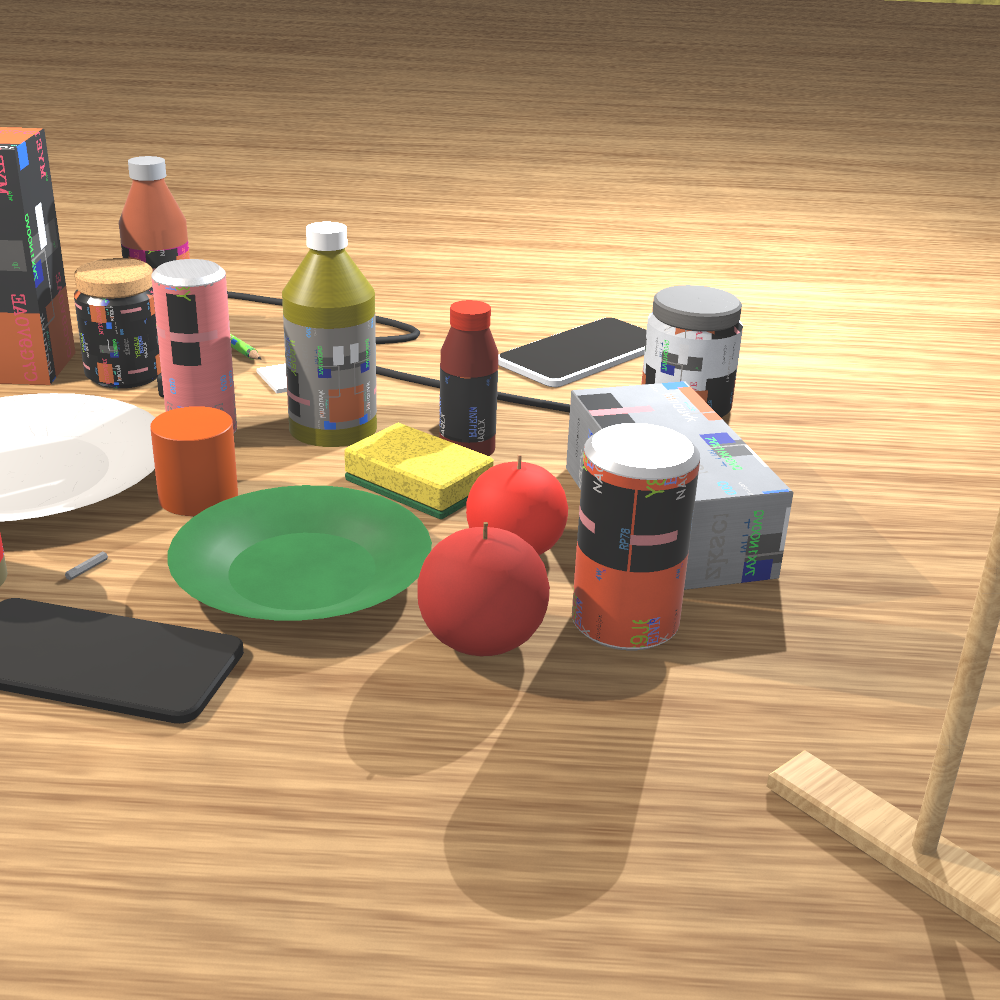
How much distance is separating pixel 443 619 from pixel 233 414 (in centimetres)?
34.4

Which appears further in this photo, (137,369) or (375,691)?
(137,369)

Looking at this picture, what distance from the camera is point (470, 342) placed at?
0.91m

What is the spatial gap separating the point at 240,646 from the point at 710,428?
0.35m

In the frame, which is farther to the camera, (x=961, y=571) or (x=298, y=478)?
(x=298, y=478)

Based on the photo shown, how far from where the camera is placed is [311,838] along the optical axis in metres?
0.60

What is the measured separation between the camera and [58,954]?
0.53 m

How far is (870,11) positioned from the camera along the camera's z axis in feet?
11.14

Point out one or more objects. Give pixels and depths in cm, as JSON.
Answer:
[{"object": "jar", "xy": [117, 322], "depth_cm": 101.1}]

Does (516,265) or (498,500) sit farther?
(516,265)

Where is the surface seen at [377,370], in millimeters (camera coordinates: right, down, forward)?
(-107, -113, 1085)

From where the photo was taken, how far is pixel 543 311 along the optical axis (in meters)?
1.24

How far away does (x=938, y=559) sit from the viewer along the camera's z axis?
845 mm

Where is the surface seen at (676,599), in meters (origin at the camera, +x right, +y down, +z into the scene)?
(0.104, 0.059, 0.733)

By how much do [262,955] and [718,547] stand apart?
15.29 inches

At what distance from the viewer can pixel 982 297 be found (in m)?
1.33

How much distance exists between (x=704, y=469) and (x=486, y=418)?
0.20m

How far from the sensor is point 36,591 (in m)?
0.77
